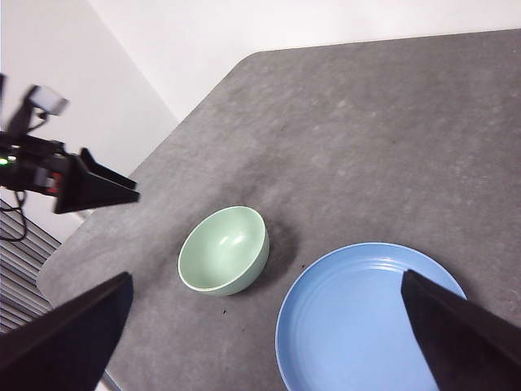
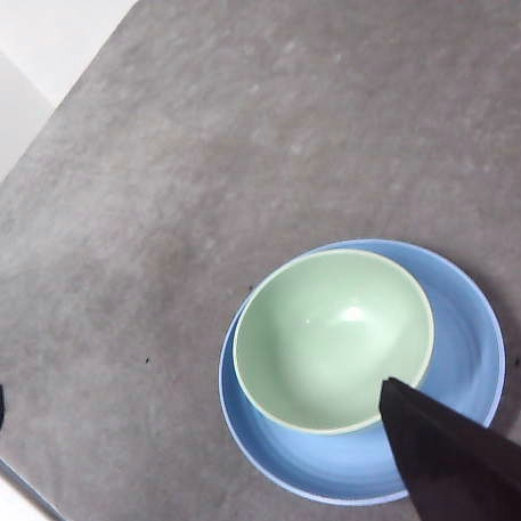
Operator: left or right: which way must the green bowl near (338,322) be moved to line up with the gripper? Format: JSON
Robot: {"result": "left"}
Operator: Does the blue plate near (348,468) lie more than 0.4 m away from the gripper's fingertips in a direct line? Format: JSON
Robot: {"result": false}
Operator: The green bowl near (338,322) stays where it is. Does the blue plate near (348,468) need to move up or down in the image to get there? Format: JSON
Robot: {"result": "up"}
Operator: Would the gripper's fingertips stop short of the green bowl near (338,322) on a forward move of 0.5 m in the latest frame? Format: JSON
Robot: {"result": false}
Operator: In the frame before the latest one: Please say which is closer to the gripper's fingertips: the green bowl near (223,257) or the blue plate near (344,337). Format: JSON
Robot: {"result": "blue plate"}
